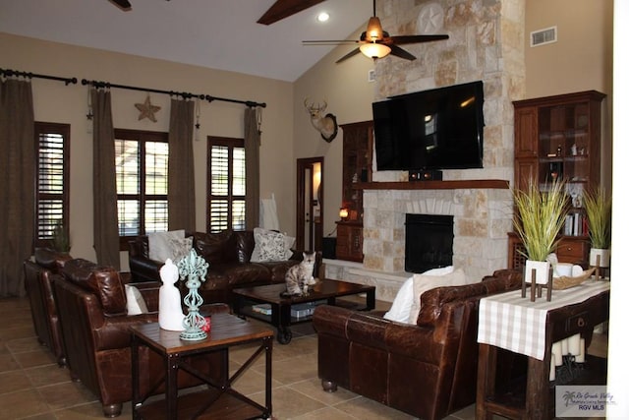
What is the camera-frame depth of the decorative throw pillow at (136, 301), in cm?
377.4
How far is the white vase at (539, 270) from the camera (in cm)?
323.8
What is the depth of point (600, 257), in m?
4.506
